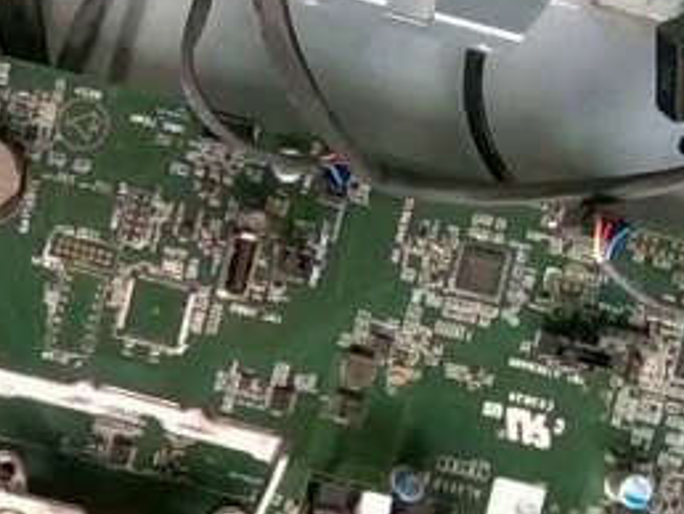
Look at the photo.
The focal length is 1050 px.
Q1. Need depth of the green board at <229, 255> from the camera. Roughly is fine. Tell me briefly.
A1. About 25 cm from the camera.

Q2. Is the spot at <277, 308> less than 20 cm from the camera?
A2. No

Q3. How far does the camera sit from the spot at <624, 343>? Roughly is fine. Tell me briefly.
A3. 27 cm from the camera.

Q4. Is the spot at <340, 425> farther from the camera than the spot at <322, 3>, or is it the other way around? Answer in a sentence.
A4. I think the spot at <340, 425>.

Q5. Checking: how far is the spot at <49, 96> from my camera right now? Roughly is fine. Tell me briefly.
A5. Around 25 cm.

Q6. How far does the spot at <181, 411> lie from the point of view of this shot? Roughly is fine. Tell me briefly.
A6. 25 cm.

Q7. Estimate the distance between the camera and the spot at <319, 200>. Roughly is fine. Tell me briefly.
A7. 26 cm, roughly.

